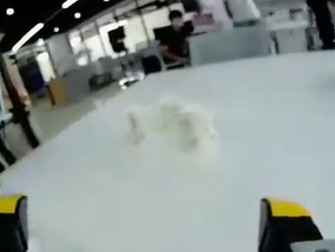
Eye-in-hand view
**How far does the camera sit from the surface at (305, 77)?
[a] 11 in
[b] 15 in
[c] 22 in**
c

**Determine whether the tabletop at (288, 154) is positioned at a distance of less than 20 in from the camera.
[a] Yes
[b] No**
a

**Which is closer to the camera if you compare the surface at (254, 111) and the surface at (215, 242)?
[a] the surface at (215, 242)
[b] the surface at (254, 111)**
a

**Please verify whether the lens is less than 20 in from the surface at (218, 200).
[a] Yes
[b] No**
a

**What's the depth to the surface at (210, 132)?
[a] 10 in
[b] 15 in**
b

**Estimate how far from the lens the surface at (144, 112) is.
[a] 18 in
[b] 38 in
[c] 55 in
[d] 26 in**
a

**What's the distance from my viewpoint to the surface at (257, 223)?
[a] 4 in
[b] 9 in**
b

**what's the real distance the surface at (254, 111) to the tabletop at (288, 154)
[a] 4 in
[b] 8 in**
b

